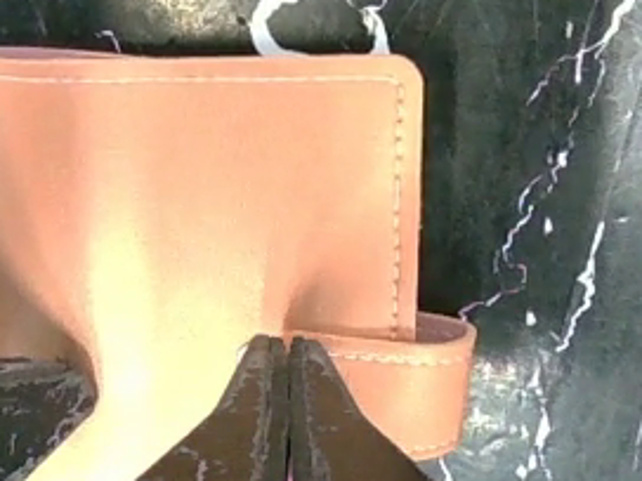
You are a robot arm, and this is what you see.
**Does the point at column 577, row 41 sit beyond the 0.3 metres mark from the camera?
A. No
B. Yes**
A.

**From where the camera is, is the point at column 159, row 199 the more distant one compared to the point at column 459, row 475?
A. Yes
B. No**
B.

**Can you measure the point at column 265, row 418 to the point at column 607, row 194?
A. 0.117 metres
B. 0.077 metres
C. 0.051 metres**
B.

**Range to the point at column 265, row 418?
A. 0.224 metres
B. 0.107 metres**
B.

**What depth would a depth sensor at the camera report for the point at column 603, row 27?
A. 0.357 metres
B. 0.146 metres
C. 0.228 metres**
B.

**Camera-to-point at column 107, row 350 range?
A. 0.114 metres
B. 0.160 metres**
B.

